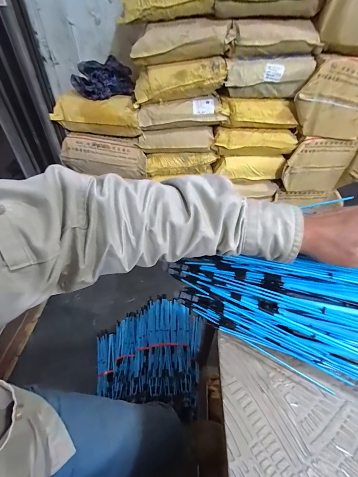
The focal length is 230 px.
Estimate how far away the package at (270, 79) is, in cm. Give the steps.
Endpoints: (227, 74), (315, 69)
Real size ≈ 38.6 cm
Size in the image = sqrt((315 - 227)^2 + (74 - 69)^2) = 88 px
Depth = focal length * real size / size in the image = 230 * 38.6 / 88 = 100.9 cm
